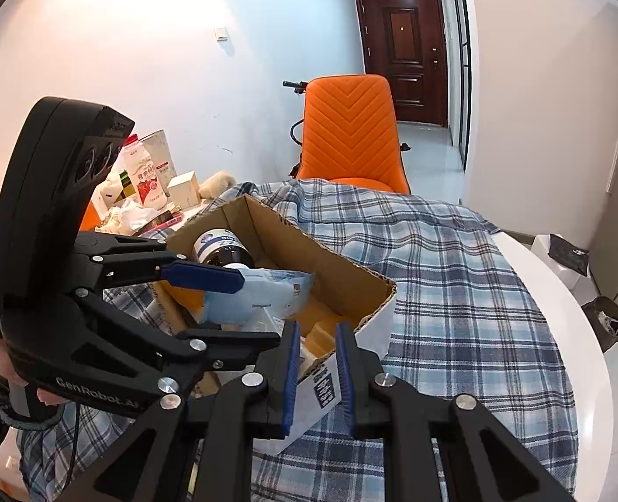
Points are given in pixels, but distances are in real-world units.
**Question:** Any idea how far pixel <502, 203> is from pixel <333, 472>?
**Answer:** 1.60 meters

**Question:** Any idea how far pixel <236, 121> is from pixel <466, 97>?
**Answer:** 2.23 meters

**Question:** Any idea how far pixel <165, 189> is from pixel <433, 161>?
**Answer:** 2.54 meters

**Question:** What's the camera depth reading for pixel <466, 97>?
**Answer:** 2.02 meters

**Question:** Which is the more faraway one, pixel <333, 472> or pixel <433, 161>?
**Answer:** pixel <433, 161>

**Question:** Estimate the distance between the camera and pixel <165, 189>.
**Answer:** 0.58 meters

